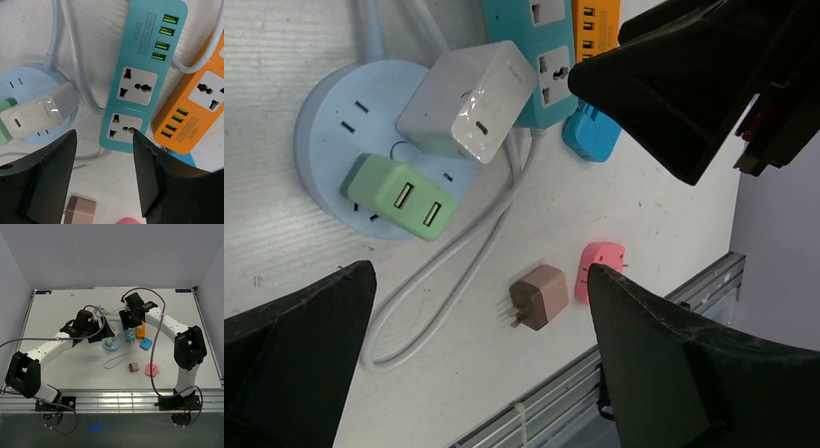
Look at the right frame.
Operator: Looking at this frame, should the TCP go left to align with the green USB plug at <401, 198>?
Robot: Yes
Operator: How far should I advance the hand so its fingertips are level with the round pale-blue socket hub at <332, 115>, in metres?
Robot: Around 0.084 m
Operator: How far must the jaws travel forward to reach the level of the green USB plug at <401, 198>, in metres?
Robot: Around 0.042 m
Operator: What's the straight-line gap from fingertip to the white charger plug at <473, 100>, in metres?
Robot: Around 0.079 m
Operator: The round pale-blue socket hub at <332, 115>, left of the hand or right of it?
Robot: Left
